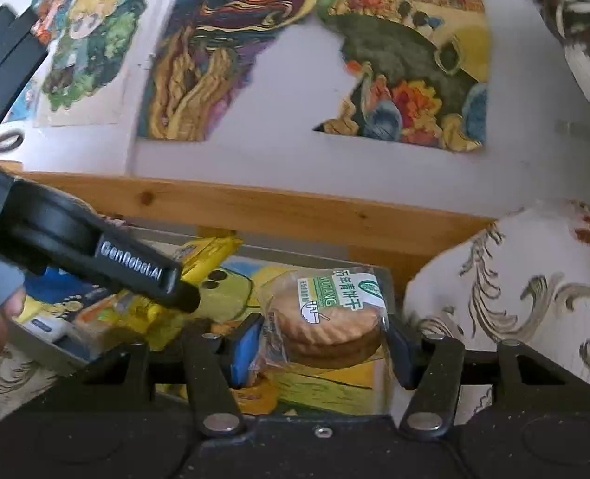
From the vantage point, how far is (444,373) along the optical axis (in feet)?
0.234

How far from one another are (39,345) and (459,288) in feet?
1.056

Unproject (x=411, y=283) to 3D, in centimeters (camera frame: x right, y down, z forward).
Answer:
(10.4, 4.0, 29.9)

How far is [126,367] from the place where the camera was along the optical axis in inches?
3.09

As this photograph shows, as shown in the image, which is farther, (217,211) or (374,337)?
(217,211)

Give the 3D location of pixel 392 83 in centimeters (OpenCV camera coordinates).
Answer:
(13.1, -21.7, 43.2)

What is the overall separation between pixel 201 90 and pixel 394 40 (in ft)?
0.961

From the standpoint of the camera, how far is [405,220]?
0.377 m

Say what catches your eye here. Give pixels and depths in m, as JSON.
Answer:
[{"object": "biscuit pack", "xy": [327, 322], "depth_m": 0.120}]

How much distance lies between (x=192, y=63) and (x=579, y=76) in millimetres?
543

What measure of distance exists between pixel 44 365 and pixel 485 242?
14.87 inches

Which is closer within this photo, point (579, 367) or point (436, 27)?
point (579, 367)

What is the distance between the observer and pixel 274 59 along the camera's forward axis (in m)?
0.457

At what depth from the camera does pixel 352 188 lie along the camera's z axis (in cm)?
45.3

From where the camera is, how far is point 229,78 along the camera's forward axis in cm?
47.1

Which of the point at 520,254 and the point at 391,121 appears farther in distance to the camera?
the point at 391,121

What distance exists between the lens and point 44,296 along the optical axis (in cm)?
28.0

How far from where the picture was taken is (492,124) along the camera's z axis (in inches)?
16.13
